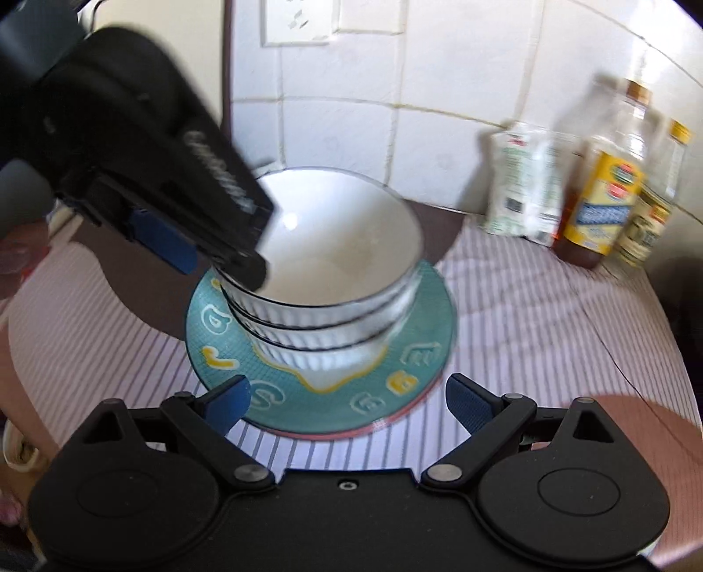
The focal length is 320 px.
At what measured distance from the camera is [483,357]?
24.8 centimetres

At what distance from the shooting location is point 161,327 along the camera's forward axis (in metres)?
0.250

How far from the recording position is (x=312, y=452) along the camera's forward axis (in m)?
0.196

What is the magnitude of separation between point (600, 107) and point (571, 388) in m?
0.329

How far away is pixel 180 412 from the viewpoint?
0.078 m

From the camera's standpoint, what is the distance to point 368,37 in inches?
11.07

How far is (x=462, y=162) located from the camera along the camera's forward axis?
37.3 cm

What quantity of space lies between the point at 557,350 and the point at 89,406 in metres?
0.402

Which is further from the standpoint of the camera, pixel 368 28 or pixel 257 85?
pixel 257 85

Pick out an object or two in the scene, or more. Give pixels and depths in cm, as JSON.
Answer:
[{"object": "white bag", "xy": [527, 194], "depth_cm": 32.8}]

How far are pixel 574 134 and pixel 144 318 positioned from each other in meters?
0.510

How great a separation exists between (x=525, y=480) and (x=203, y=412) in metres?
0.089

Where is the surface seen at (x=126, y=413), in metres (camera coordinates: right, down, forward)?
(-0.060, 0.029, 0.071)

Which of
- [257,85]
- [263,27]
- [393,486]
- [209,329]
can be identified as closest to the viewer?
[393,486]

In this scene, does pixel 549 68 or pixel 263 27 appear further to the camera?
pixel 263 27

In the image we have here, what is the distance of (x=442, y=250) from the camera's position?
0.331m

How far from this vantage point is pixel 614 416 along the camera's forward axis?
0.691ft

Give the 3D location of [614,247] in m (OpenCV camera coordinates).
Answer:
(0.373, -0.080, 0.350)
